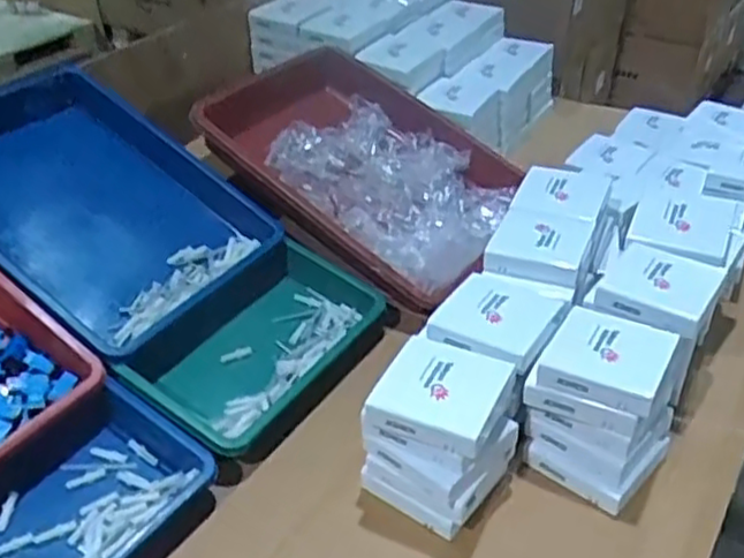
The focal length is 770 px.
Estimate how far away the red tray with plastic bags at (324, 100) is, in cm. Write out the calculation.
Opposite edges: (234, 84), (481, 268)
Actual span ≈ 34.8 cm
Span in the image = √((481 − 234)² + (268 − 84)²) = 308 px
Depth = focal length × actual span ÷ span in the image = 770 × 34.8 ÷ 308 = 87.0 cm
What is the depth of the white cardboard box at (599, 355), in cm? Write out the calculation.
Opposite edges: (546, 346), (673, 387)
Actual span ≈ 10.2 cm
Span in the image = √((673 − 546)² + (387 − 346)²) = 133 px
Depth = focal length × actual span ÷ span in the image = 770 × 10.2 ÷ 133 = 59.1 cm
